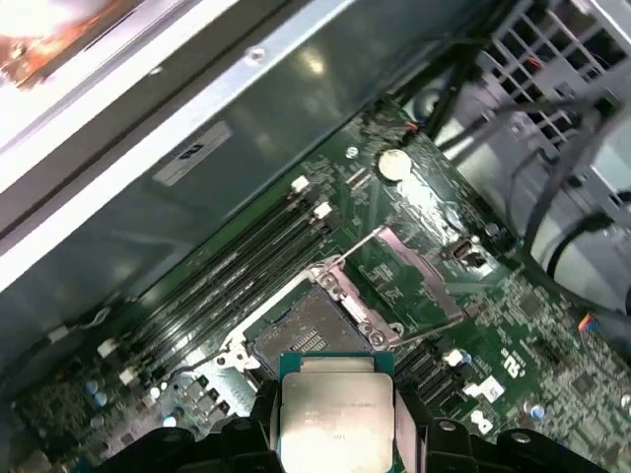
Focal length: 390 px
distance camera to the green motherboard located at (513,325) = 9.6 in
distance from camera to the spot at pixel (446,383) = 9.3 in
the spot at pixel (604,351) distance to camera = 9.6 in
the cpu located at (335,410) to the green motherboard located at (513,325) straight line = 6.0 in
